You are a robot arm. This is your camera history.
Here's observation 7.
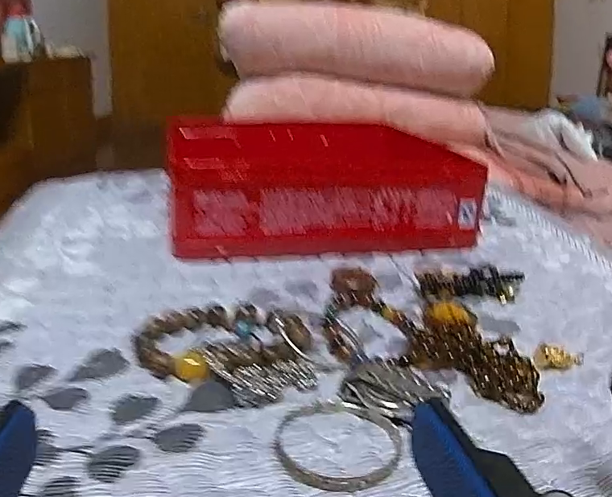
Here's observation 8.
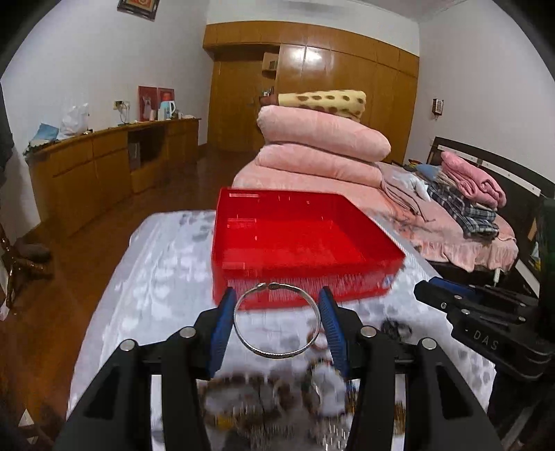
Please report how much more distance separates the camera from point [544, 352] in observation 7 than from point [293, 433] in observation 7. 5.8 cm
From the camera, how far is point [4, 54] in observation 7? 192.4 cm
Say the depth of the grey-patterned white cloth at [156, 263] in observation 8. 27.5 cm
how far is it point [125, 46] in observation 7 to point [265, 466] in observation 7 425.5 cm
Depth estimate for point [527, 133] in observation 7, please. 116.7 cm
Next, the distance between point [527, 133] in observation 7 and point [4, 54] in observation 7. 222.9 cm
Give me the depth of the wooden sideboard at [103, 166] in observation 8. 109.3 cm
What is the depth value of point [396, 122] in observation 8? 269.6 cm
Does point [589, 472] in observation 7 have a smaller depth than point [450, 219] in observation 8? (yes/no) yes
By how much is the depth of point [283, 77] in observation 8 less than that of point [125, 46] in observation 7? 116.5 cm
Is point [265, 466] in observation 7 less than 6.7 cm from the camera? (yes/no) no
